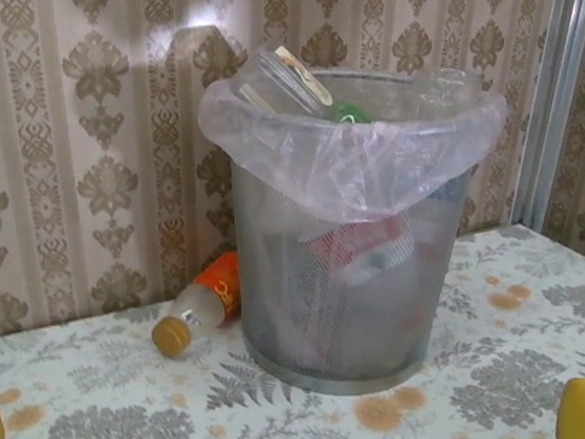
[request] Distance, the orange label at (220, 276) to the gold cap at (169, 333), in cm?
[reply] 9.5 centimeters
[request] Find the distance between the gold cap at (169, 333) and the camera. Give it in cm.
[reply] 58.4 centimeters
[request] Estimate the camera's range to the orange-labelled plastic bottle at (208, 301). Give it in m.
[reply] 0.620 meters
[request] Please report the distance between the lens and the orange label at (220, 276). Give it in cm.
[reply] 64.5 centimeters
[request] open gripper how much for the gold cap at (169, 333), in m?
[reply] 0.039 meters
